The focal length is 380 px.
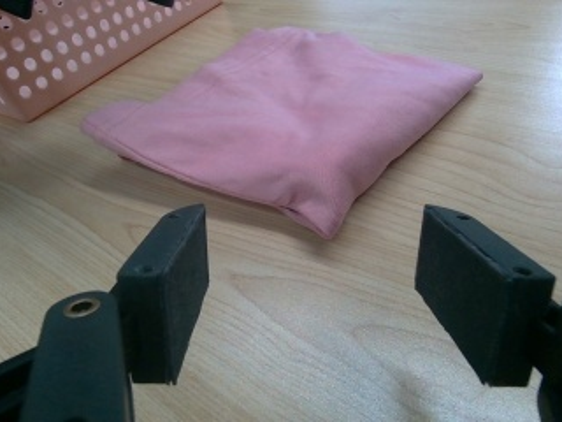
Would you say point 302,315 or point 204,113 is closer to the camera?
point 302,315

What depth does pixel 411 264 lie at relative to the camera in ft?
0.516

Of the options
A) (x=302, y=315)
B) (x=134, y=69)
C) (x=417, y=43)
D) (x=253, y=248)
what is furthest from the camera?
(x=134, y=69)

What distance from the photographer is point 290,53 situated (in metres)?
0.270

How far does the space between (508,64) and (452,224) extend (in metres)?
0.223

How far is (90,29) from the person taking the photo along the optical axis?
0.322m

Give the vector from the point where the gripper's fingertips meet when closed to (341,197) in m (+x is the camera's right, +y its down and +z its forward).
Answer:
(0.017, -0.014, 0.051)

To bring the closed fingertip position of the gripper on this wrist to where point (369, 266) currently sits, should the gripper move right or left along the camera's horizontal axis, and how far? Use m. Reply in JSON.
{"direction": "right", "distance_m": 0.029}

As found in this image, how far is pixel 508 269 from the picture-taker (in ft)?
0.228

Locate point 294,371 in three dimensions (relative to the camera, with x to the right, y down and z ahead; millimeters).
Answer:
(5, 57, 134)

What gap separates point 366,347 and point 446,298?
0.182ft

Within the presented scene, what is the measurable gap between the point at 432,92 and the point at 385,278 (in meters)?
0.112

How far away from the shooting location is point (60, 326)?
0.062 meters

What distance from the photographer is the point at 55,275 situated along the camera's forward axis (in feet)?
0.606

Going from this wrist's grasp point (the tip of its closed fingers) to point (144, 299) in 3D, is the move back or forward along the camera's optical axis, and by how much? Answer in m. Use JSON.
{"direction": "back", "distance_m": 0.042}

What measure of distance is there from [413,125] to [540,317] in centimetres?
14.1

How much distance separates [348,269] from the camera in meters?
0.160

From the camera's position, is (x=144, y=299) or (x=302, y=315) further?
(x=302, y=315)

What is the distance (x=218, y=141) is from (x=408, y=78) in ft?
0.370

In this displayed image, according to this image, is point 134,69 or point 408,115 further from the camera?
point 134,69

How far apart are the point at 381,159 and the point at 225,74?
126 millimetres

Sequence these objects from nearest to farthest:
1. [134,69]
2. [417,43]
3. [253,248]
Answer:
[253,248] → [417,43] → [134,69]

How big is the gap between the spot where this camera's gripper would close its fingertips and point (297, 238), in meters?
0.065

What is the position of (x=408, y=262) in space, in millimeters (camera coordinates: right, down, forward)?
(53, 22, 158)

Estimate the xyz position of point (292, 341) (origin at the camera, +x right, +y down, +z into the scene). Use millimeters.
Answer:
(4, 49, 142)

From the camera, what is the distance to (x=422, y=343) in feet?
0.440

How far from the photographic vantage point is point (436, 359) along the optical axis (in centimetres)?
13.0
